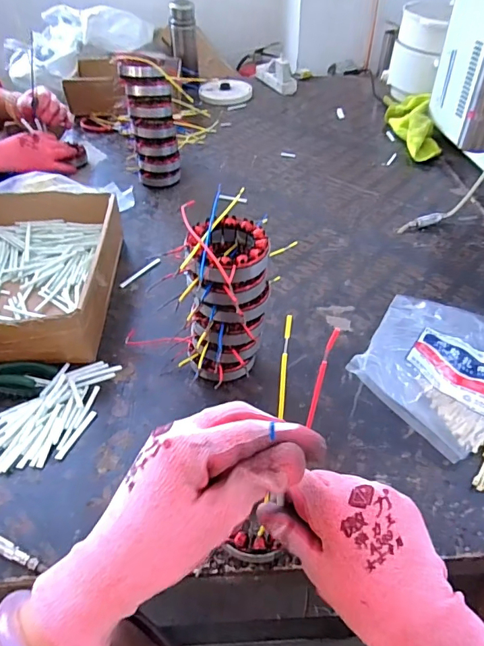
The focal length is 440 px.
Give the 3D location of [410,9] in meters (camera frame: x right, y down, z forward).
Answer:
(0.443, -0.823, 1.177)

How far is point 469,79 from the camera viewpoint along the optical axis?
0.925 metres

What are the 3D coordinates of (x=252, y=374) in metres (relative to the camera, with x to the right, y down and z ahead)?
(0.014, 0.067, 0.568)

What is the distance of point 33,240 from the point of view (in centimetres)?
74.6

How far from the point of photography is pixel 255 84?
1.381 meters

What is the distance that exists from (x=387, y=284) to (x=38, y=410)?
53.4cm

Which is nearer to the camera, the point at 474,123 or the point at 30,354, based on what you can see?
the point at 30,354

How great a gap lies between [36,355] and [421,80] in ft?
3.826

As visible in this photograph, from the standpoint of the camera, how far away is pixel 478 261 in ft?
2.421

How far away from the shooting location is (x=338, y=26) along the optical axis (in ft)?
4.614

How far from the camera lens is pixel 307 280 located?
0.710 meters

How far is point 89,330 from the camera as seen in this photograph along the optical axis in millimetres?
571

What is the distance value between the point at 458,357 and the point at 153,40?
1487mm

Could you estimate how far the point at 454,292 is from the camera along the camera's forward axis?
0.687 metres

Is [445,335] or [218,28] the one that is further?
[218,28]

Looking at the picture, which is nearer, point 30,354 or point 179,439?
point 179,439

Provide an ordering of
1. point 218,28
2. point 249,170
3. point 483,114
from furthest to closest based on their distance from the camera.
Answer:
point 218,28
point 249,170
point 483,114

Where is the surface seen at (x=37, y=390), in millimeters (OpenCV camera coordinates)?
(-248, 82, 532)

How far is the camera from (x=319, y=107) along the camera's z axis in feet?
4.096

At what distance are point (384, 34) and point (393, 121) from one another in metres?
0.414

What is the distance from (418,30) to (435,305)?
88.4 cm

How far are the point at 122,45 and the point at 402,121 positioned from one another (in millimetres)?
890

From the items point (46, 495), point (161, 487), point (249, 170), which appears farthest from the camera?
point (249, 170)
